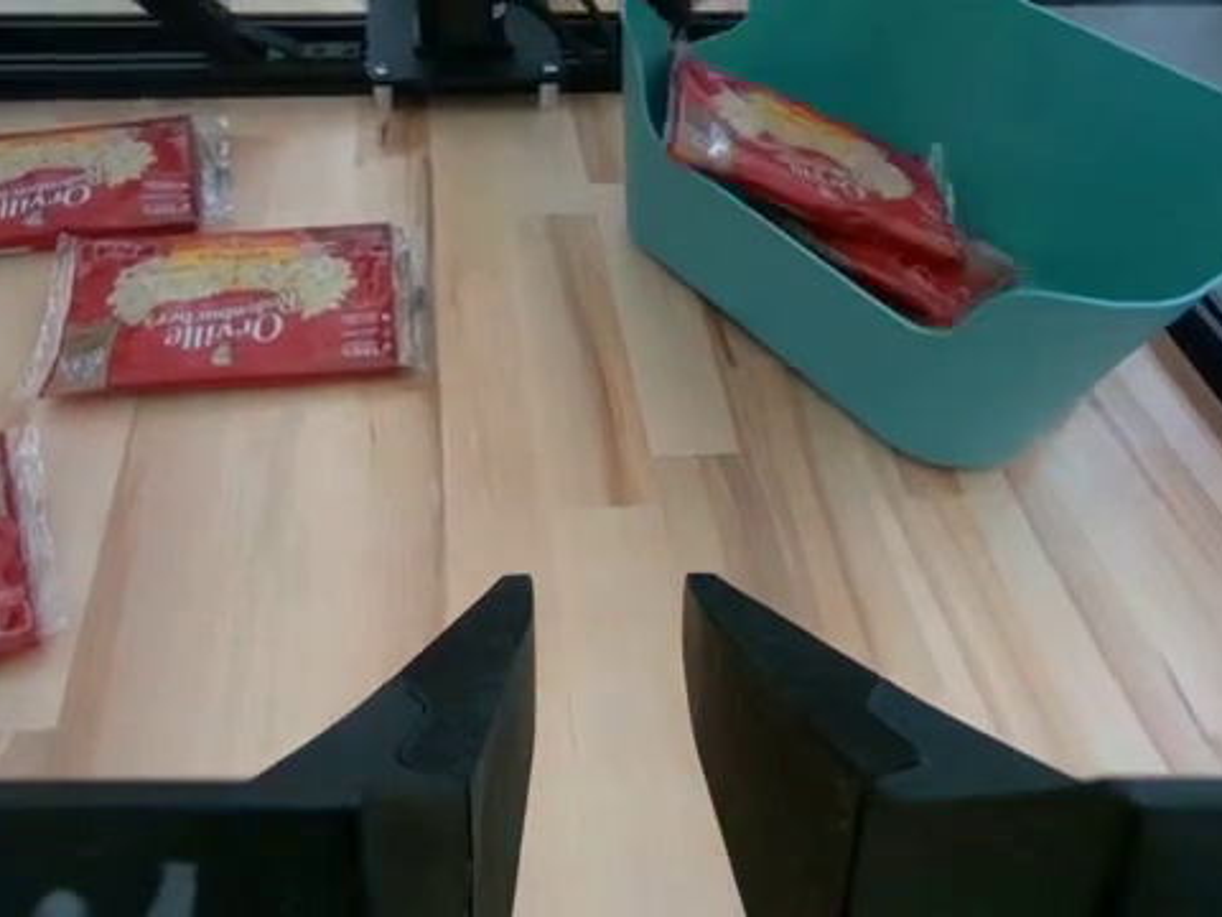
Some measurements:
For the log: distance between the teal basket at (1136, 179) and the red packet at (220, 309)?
Roughly 436 millimeters
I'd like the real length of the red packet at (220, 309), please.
Roughly 179 millimeters
